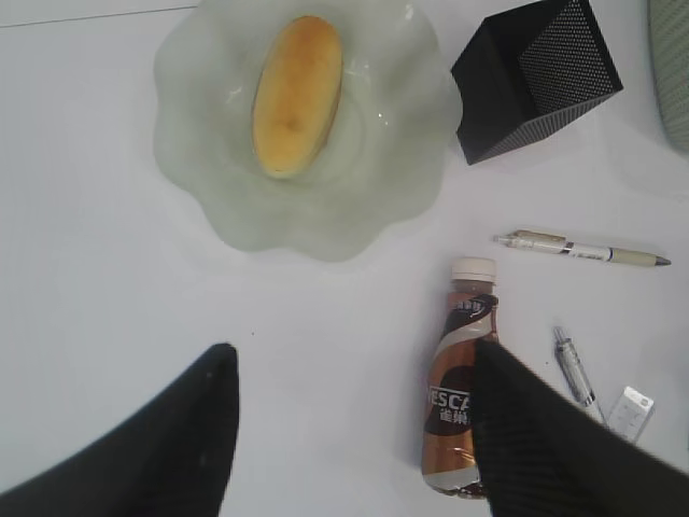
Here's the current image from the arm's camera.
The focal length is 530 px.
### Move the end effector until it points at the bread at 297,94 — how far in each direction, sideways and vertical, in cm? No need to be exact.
left: 4 cm, up: 4 cm

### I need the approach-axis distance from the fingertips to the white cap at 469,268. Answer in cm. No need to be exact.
25 cm

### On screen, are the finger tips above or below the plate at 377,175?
below

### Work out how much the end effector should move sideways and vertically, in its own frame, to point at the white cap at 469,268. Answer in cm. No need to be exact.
right: 9 cm, down: 8 cm

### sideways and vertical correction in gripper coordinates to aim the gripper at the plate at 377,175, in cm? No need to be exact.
right: 2 cm, down: 3 cm

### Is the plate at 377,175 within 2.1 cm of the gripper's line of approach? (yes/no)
no

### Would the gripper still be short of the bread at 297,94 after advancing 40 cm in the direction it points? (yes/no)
no

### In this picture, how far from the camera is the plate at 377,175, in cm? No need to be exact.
42 cm

